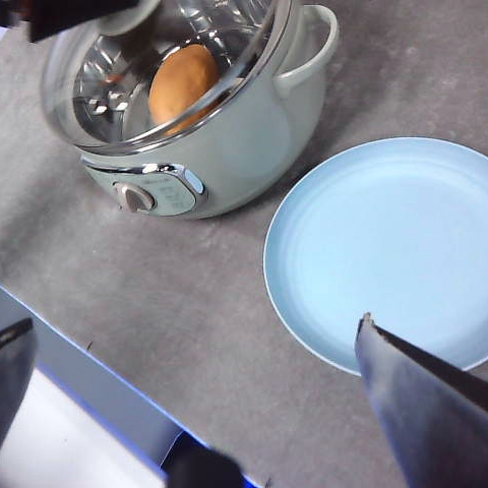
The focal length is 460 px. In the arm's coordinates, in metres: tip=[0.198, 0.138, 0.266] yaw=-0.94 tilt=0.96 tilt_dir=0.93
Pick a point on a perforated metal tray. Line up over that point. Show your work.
Perforated metal tray: pixel (103, 101)
Spot straight below the gripper: (331, 442)
Error right in the picture ≈ -0.171 m
Error up in the picture ≈ 0.318 m
Picture right, in the arm's axes = (cos(yaw), sin(yaw)) = (cos(-0.94), sin(-0.94)) = (0.590, -0.808)
Picture up, in the arm's axes = (-sin(yaw), cos(yaw)) = (0.808, 0.590)
Move = error right × picture right + error up × picture up = -0.171 × (0.590, -0.808) + 0.318 × (0.808, 0.590) = (0.156, 0.326) m
Target = tip + move = (0.198, 0.138) + (0.156, 0.326) = (0.354, 0.464) m
Length of the move = √(0.156² + 0.326²) = 0.361 m
Lined up before moving (within 0.02 m)? 0.361 ≥ 0.02, so no
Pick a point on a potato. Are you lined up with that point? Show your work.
Potato: pixel (182, 84)
Spot straight below the gripper: (331, 442)
Error right in the picture ≈ -0.076 m
Error up in the picture ≈ 0.289 m
Picture right, in the arm's axes = (cos(yaw), sin(yaw)) = (cos(-0.94), sin(-0.94)) = (0.590, -0.808)
Picture up, in the arm's axes = (-sin(yaw), cos(yaw)) = (0.808, 0.590)
Move = error right × picture right + error up × picture up = -0.076 × (0.590, -0.808) + 0.289 × (0.808, 0.590) = (0.189, 0.232) m
Target = tip + move = (0.198, 0.138) + (0.189, 0.232) = (0.387, 0.370) m
Length of the move = √(0.189² + 0.232²) = 0.299 m
Lined up (within 0.02 m)? 0.299 ≥ 0.02, so no
